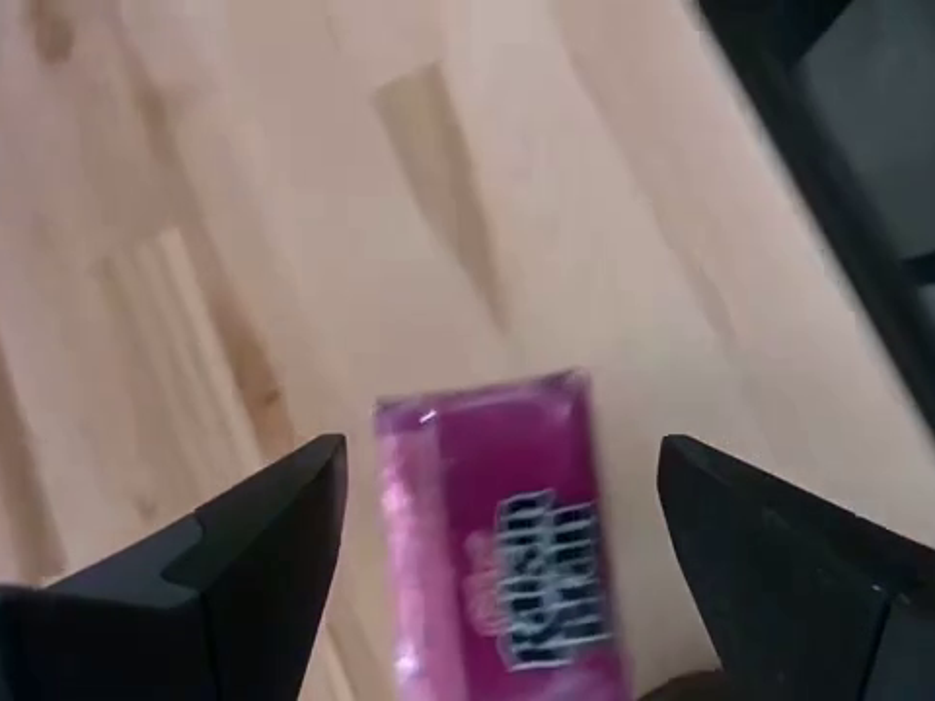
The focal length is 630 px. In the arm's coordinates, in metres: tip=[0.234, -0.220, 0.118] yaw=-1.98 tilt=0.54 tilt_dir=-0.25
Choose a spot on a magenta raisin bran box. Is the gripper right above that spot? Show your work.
Magenta raisin bran box: at (499, 571)
Spot straight below the gripper: (512, 466)
Gap right in the image: about -0.003 m
Gap up in the image: about -0.021 m
Image right, in the arm's axes = (cos(yaw), sin(yaw)) = (cos(-1.98), sin(-1.98)) = (-0.398, -0.917)
Image up, in the arm's axes = (-sin(yaw), cos(yaw)) = (0.917, -0.398)
Move = gap right * image right + gap up * image up = -0.003 * (-0.398, -0.917) + (-0.021) * (0.917, -0.398) = (-0.018, 0.011) m
New position = tip + move = (0.234, -0.220) + (-0.018, 0.011) = (0.216, -0.209) m
Length of the move = sqrt((-0.018)^2 + 0.011^2) = 0.021 m
Lined up (within 0.02 m)? 0.021 >= 0.02, so no
